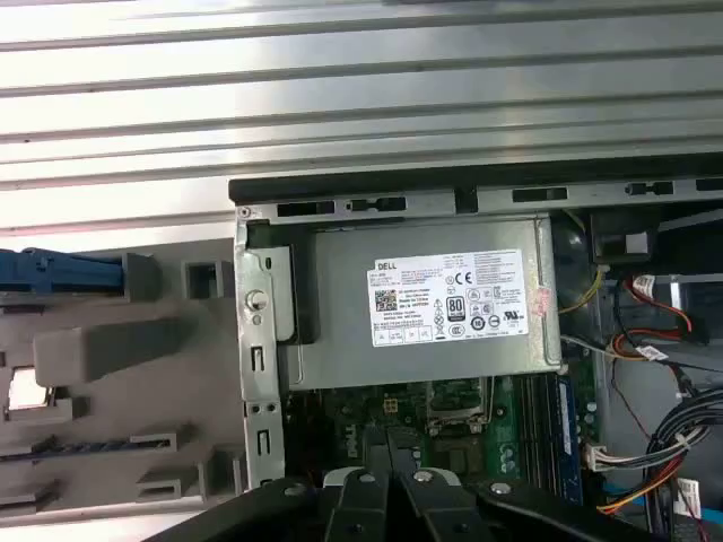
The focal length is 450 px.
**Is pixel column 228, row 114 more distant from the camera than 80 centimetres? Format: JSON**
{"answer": false}

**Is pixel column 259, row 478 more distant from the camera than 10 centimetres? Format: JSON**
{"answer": true}

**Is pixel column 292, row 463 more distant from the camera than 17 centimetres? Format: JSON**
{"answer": true}

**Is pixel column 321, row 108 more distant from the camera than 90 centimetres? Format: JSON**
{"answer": false}

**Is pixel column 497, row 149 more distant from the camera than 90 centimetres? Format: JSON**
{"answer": false}

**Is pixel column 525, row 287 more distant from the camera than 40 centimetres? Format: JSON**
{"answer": false}

